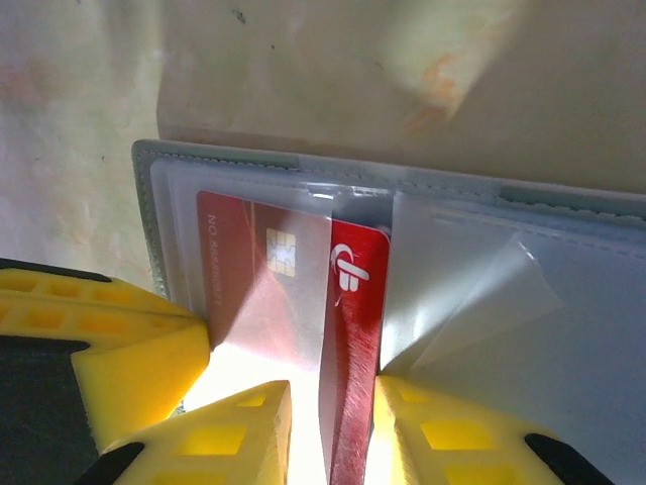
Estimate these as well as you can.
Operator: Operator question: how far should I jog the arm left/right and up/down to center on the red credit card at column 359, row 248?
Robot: Right by 0.5 centimetres and up by 3.6 centimetres.
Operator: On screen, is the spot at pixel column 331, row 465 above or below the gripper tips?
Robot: Below.
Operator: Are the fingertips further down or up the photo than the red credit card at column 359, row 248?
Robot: Down.
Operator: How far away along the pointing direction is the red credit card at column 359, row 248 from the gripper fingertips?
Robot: 0.6 centimetres.
